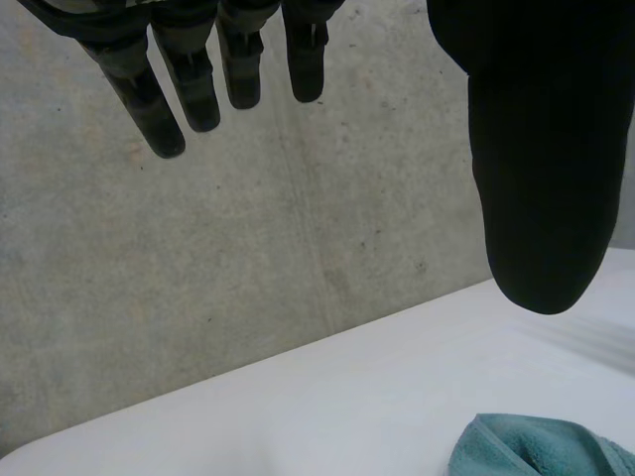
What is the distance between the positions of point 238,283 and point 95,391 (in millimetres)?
286

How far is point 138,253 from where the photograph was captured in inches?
24.90

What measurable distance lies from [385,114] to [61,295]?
0.639 metres

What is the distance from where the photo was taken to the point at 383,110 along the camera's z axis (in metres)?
0.742

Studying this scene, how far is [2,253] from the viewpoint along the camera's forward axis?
577 millimetres

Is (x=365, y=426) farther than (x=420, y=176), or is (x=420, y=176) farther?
(x=420, y=176)

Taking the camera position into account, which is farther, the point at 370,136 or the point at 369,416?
the point at 370,136

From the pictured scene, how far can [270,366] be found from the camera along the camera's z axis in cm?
67.2

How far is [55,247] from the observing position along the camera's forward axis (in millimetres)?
597

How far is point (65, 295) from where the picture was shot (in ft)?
1.987

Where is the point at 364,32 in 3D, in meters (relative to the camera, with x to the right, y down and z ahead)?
(0.086, -0.389, 0.719)

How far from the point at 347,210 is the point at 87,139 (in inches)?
17.57

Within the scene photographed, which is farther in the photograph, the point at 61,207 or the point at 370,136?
the point at 370,136

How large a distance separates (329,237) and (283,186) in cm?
12.8

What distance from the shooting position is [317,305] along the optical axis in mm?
732

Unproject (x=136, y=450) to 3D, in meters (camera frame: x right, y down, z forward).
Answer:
(-0.240, 0.277, 0.509)

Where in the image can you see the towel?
(541, 451)

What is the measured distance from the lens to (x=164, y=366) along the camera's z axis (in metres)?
0.658
